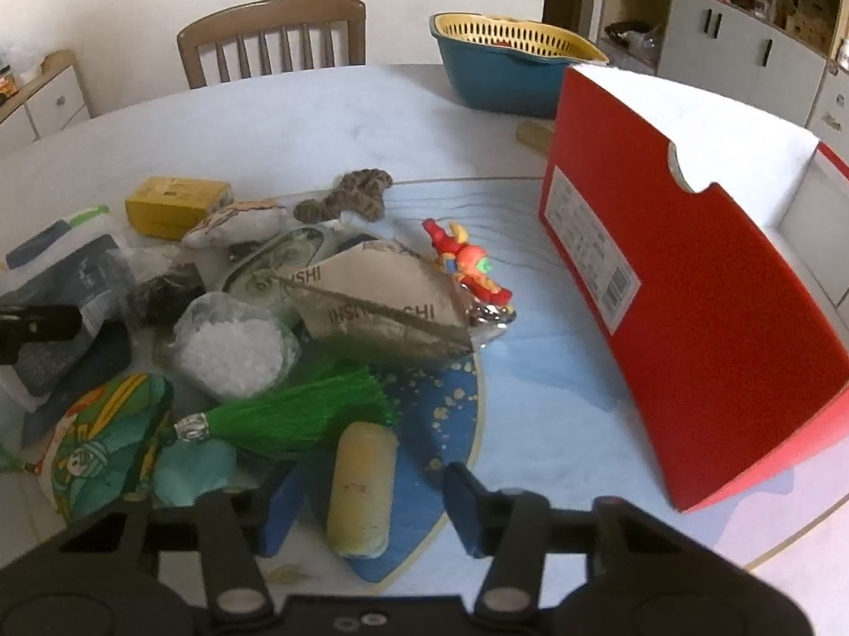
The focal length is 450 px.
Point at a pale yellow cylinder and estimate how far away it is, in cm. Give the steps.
Position in the image: (361, 489)
Opposite edges: (331, 487), (392, 494)
Span in the image = sqrt((392 - 331)^2 + (494 - 487)^2) = 61 px
True span ≈ 2.2 cm
Distance = focal length * true span / span in the image = 450 * 2.2 / 61 = 16.2 cm
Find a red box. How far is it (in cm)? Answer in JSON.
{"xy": [706, 329], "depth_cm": 13.4}
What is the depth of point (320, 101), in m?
0.392
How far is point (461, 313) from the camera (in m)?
0.157
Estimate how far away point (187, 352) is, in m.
0.185
